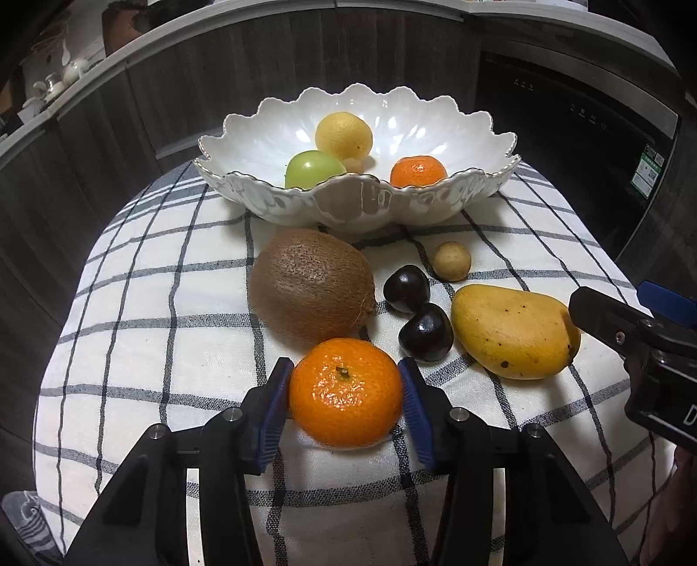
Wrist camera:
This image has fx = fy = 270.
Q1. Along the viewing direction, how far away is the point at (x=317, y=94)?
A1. The depth is 10.9 inches.

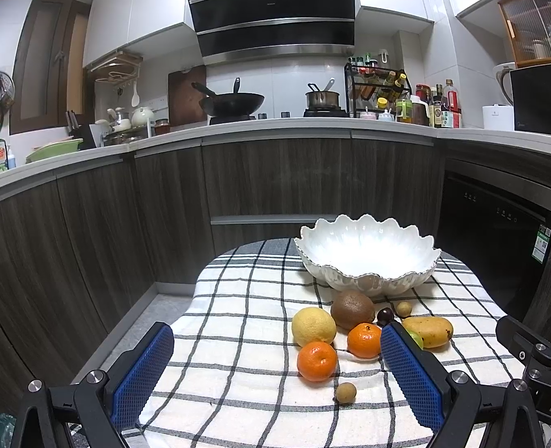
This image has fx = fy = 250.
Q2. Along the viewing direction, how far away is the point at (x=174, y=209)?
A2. The depth is 42.2 inches.

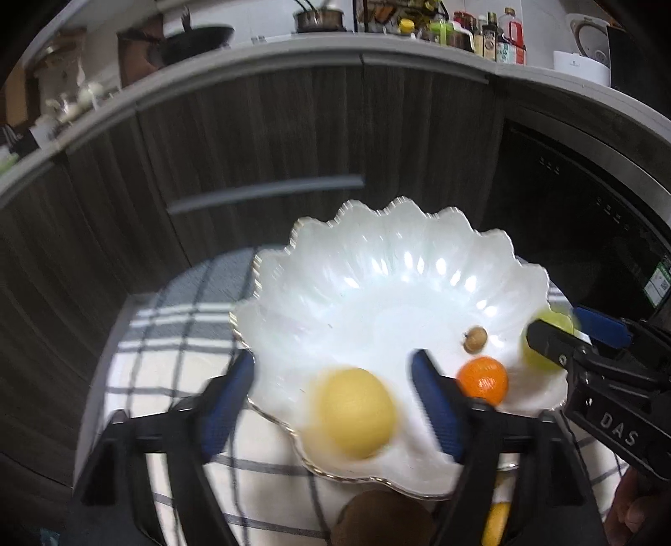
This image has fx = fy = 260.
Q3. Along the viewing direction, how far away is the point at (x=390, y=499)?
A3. The depth is 4.3 inches.

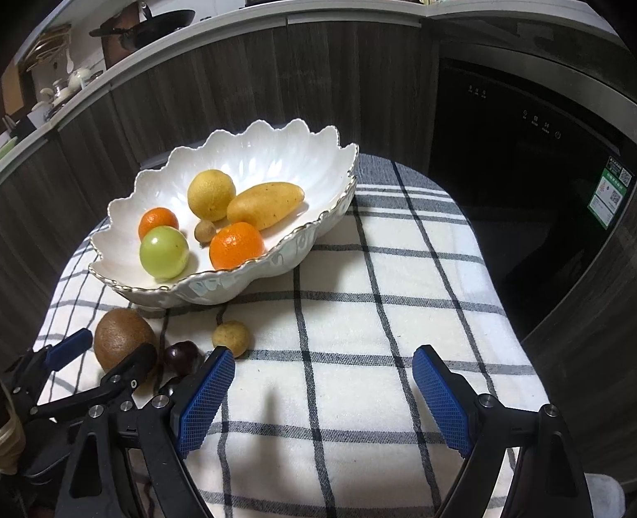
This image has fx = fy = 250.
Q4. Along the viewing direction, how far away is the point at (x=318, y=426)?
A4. The depth is 5.1 inches.

